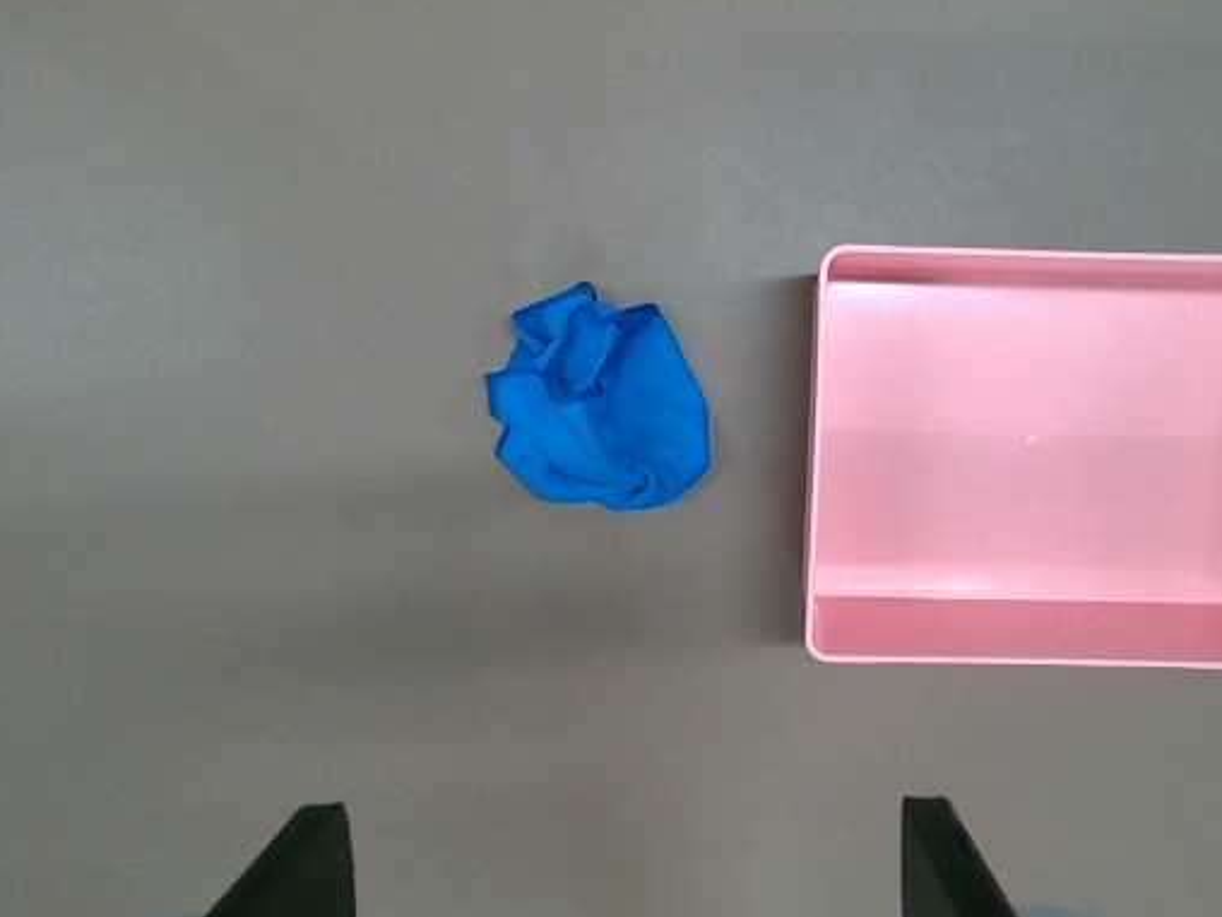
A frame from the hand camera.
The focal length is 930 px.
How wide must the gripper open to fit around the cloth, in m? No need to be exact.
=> Around 0.14 m
